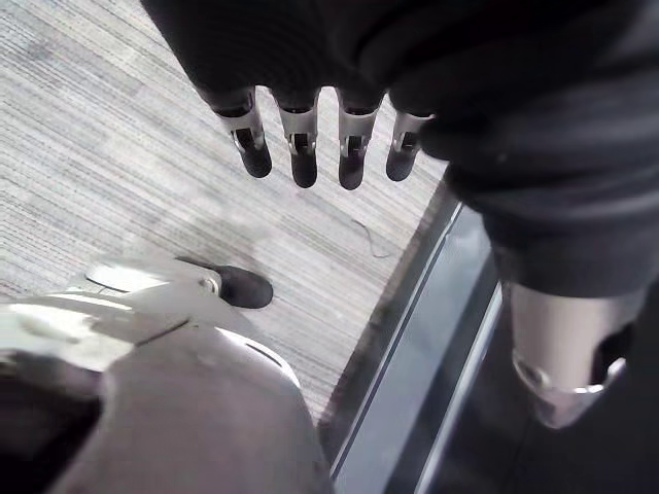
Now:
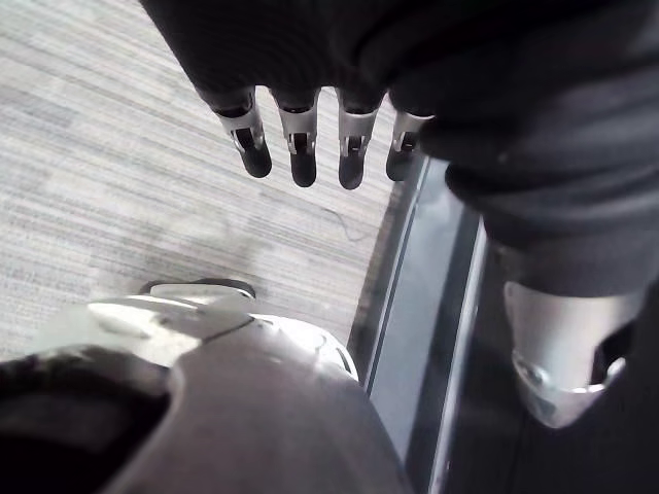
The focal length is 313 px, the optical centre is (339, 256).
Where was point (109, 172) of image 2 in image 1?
[163, 146]
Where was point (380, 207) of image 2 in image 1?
[408, 229]
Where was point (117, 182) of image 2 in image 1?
[168, 157]
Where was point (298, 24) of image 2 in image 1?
on the gripper
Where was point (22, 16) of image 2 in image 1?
out of view
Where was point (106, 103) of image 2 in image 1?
[174, 81]
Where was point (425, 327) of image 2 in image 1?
[431, 357]
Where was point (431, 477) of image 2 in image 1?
out of view
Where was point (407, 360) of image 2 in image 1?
[406, 385]
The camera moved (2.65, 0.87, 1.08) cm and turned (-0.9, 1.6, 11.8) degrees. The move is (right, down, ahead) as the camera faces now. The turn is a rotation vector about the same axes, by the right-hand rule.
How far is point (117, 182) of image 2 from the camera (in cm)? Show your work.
In image 1: (168, 157)
Lens distortion: small
Corrected for the turn = (168, 157) rotated by (0.9, -1.6, -11.8) degrees = (138, 189)
Shift in x = 138 - 117 = 21 px
Pixels from centre = 138 - 339 = -201 px
Depth = (focal length * move right - pixels from centre * move ahead) / shift = (313 * 2.65 - (-201) * 1.08) / 21 = (829.45 - (-217.08)) / 21 = 1046.53 / 21 = 49.8 cm
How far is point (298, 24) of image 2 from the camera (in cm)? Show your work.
In image 1: it moves with the camera, so can't triangulate
Estimated depth ≈ 6.7 cm
